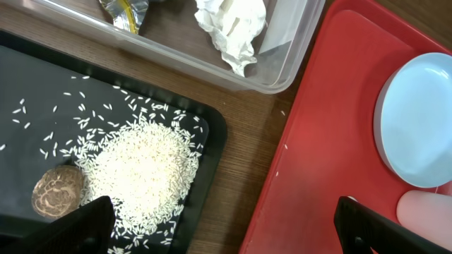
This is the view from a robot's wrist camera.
Pulling the black tray near <43, 94> toward the side edge of the photo it's farthest from: right or left?
right

Is nudging the shiny yellow snack wrapper near <126, 10> to the right in the camera frame the way to close the gap between it and the gripper?
yes

Relative to the red tray near <328, 166>, is steering to the right a move toward or away from it?
toward

